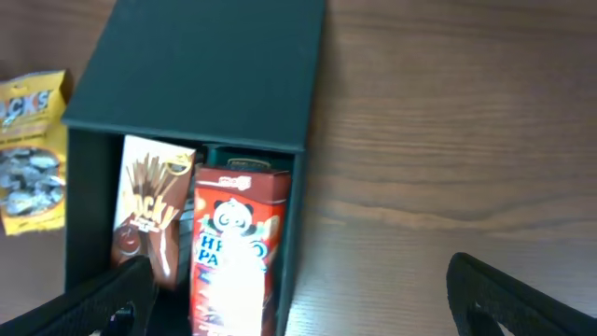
Which is the farther of the red packet at (239, 196) and the lid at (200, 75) from the gripper's fingertips?
Answer: the lid
left or right: which way does the lid go to reach the yellow packet at (32, 99)?
Answer: left
Up or down in the image: which way must the red packet at (239, 196) move to reach the yellow packet at (32, 99)?
Answer: up
